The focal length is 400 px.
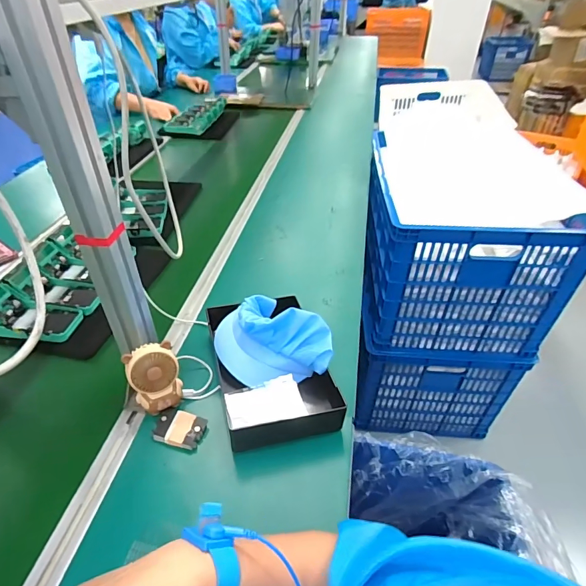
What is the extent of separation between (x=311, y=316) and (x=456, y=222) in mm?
1016

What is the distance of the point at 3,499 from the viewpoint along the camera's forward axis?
0.536 metres

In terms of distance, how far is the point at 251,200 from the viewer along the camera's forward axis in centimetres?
120.0

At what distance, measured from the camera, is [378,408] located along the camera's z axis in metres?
1.450

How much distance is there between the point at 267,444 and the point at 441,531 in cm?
47.0

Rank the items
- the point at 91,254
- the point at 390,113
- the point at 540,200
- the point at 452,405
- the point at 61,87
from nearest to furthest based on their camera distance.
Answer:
the point at 61,87 → the point at 91,254 → the point at 540,200 → the point at 452,405 → the point at 390,113

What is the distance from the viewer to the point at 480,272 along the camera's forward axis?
1.109 meters

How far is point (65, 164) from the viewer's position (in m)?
0.418

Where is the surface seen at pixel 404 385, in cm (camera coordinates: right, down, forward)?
(38.4, 32.8, 137.7)

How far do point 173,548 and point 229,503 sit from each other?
0.830 feet

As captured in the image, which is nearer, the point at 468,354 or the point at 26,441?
the point at 26,441

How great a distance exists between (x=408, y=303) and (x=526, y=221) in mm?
440

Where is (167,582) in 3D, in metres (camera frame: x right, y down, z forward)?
(-0.079, 0.183, 0.228)

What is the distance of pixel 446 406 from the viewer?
1.434 m

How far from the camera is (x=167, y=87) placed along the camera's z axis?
8.026 ft

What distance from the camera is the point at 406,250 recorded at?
3.521ft

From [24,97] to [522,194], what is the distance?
1340 millimetres

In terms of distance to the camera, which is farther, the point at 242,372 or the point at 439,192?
the point at 439,192

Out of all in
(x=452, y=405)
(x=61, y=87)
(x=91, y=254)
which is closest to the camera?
(x=61, y=87)

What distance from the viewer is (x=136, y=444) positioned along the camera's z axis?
53.9 cm

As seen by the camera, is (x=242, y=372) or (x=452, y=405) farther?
(x=452, y=405)

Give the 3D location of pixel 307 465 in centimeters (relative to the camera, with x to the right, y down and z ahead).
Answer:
(2.0, 24.4, 53.8)

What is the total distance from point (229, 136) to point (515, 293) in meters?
1.791
